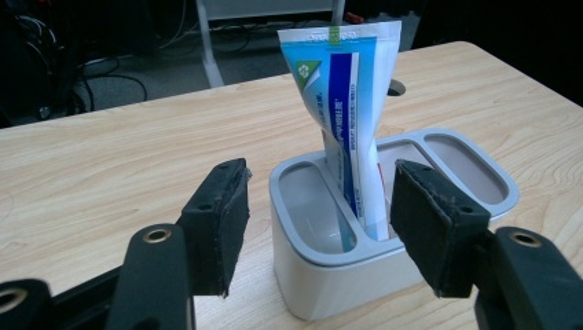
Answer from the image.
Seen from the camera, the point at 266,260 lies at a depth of 264 mm.
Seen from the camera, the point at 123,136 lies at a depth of 357 mm.
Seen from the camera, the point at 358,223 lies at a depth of 162 mm.
